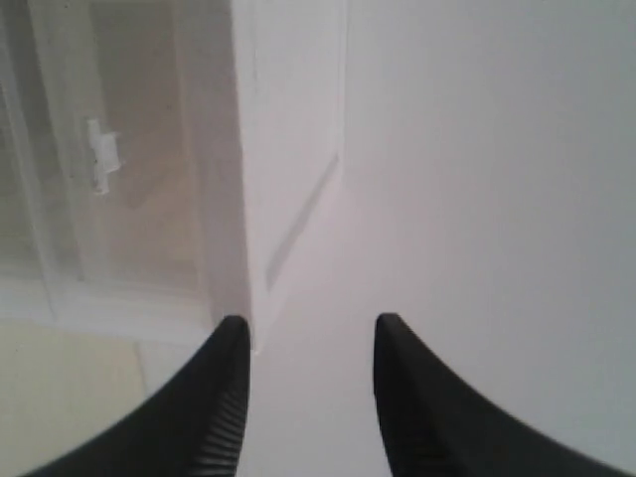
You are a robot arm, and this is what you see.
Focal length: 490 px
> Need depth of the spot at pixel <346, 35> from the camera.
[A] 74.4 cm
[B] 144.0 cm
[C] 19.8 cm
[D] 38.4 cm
[D]
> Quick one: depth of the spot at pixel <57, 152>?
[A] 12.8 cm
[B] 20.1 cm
[B]
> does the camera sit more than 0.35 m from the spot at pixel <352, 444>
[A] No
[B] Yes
[B]
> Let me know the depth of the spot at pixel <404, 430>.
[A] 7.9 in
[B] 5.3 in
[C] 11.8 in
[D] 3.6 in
[D]
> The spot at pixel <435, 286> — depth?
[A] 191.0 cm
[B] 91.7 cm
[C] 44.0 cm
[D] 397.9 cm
[C]
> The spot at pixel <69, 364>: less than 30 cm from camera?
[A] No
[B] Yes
[A]
